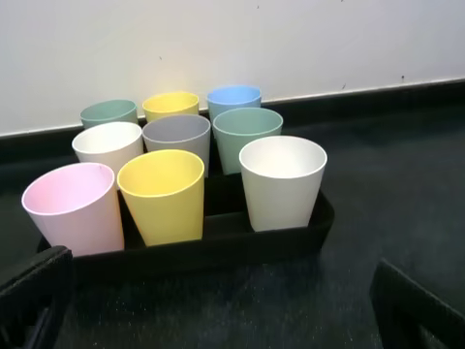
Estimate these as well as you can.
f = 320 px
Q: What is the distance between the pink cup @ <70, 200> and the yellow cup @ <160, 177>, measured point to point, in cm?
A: ~8.8 centimeters
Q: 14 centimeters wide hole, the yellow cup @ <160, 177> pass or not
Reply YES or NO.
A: YES
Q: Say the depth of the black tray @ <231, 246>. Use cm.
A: ~27.4 centimeters
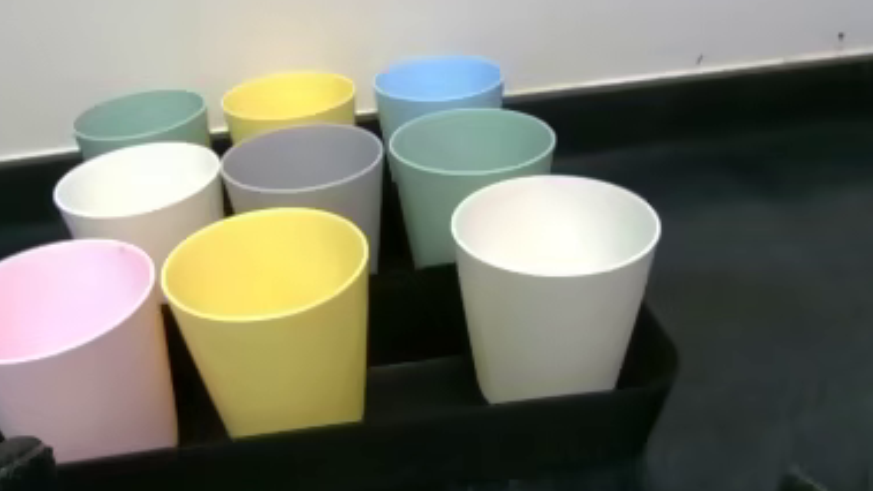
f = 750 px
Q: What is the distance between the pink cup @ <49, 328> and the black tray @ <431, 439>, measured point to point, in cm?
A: ~15.8 centimeters
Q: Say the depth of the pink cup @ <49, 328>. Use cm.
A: ~29.8 centimeters
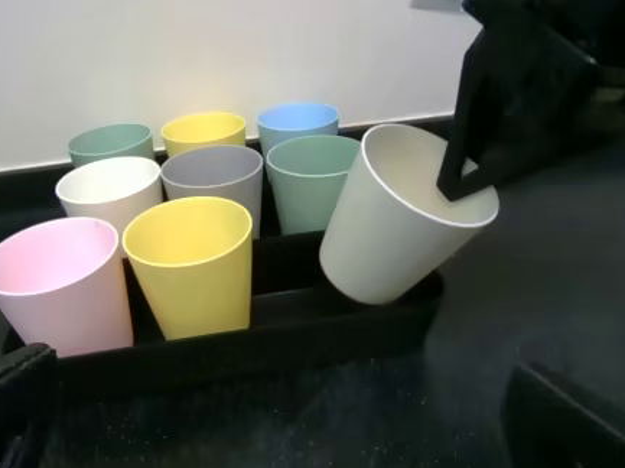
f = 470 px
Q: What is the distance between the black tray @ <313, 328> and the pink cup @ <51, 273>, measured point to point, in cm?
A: ~16.8 centimeters
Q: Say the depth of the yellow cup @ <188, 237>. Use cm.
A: ~29.9 centimeters
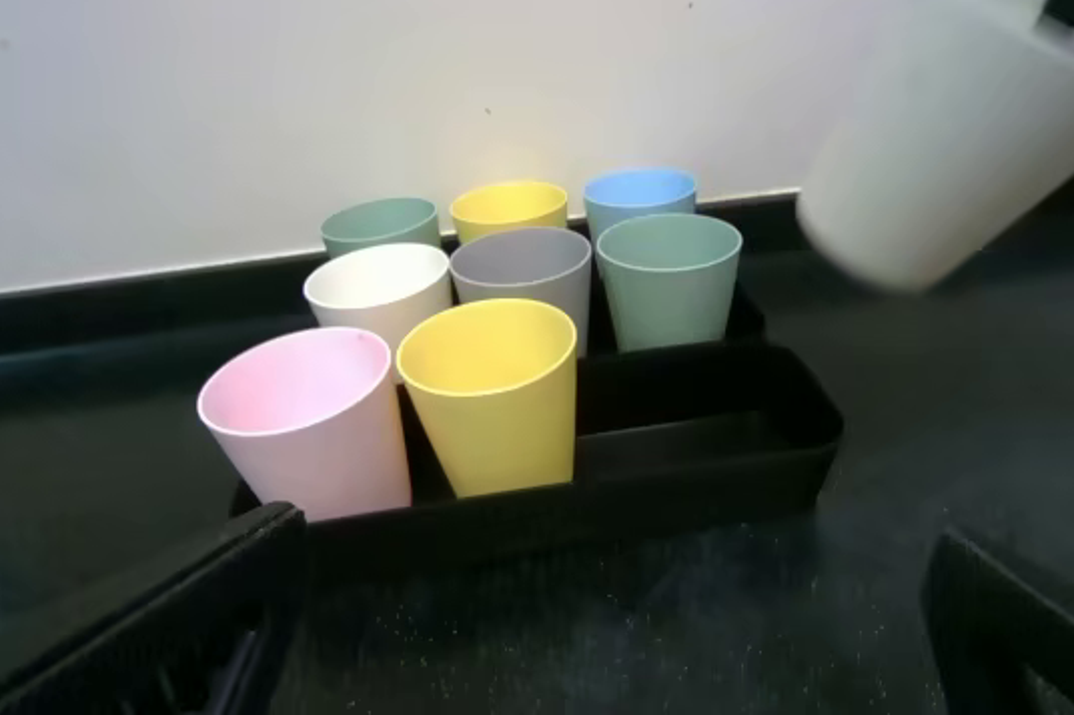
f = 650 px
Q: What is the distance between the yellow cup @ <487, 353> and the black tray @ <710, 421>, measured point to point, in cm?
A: ~12.8 centimeters
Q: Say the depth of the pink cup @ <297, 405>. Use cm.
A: ~29.6 centimeters
